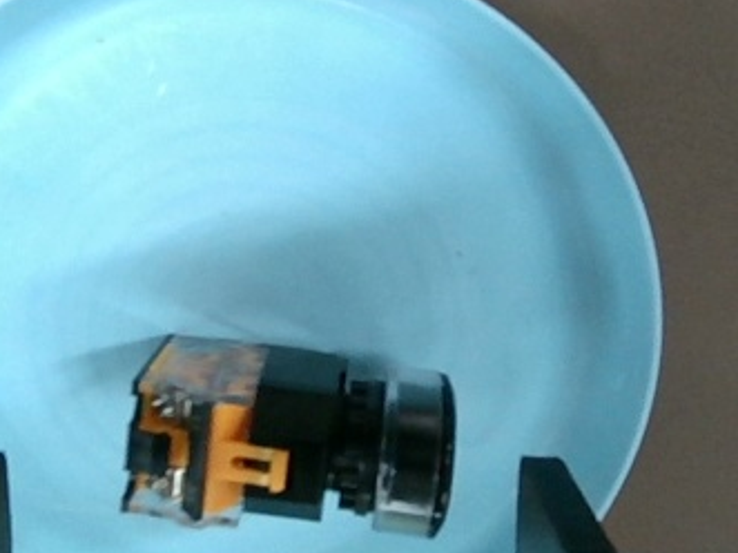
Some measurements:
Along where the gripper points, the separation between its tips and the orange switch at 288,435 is 7 mm.
